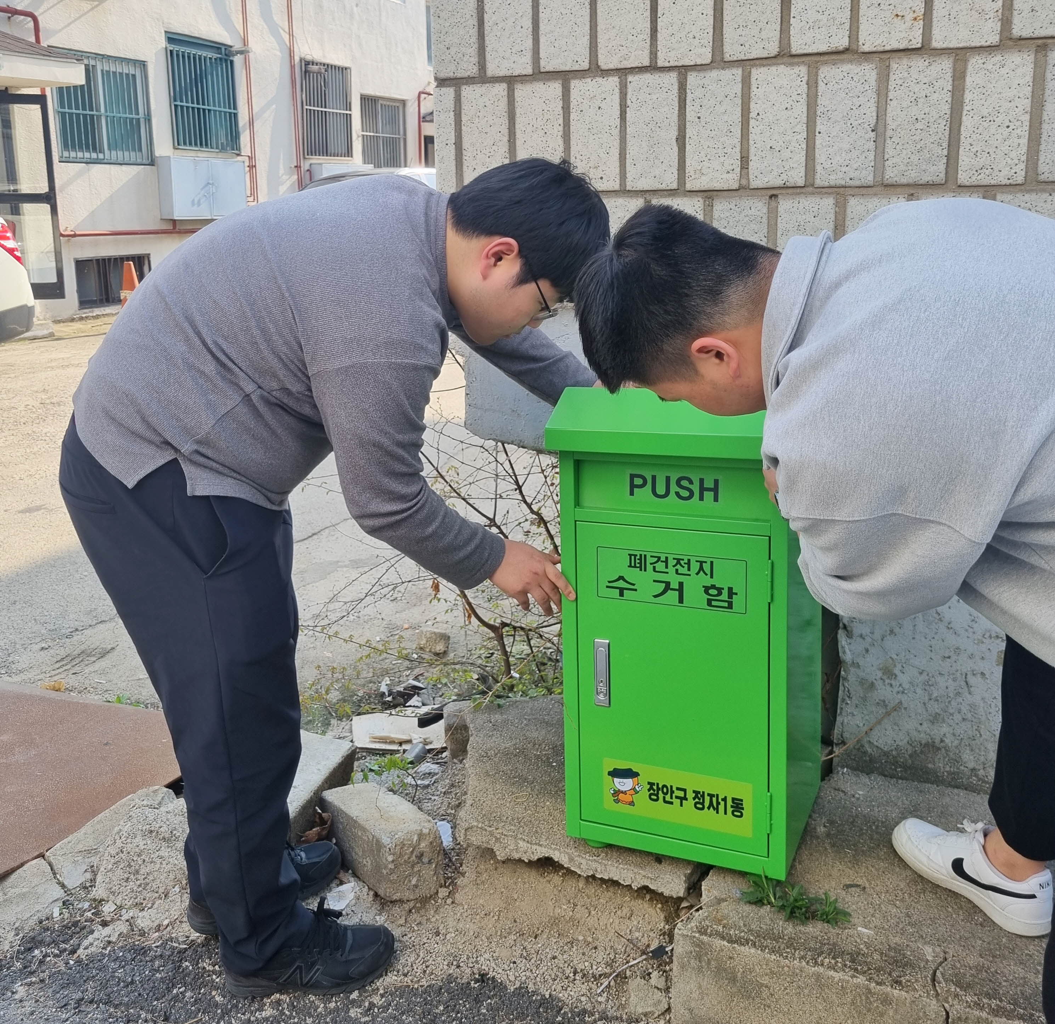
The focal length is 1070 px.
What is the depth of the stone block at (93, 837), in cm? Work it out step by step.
Opposite edges: (54, 874), (173, 791)
Actual span ≈ 37.0 cm
Span in pixels = √((173 - 54)² + (874 - 791)²) = 145 px
Distance = focal length · actual span / span in pixels = 1070 · 37.0 / 145 = 273.0 cm
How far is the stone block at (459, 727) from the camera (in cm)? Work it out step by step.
Opposite edges: (458, 701), (454, 759)
Actual span ≈ 17.3 cm
Span in pixels = √((458 - 454)² + (759 - 701)²) = 58 px
Distance = focal length · actual span / span in pixels = 1070 · 17.3 / 58 = 319.2 cm
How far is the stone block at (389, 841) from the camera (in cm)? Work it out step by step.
Opposite edges: (336, 841), (442, 842)
Actual span ≈ 24.9 cm
Span in pixels = √((442 - 336)² + (842 - 841)²) = 106 px
Distance = focal length · actual span / span in pixels = 1070 · 24.9 / 106 = 251.3 cm
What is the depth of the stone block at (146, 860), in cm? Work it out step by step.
Opposite edges: (141, 807), (141, 909)
Actual span ≈ 25.1 cm
Span in pixels = 909 - 807 = 102 px
Distance = focal length · actual span / span in pixels = 1070 · 25.1 / 102 = 263.3 cm
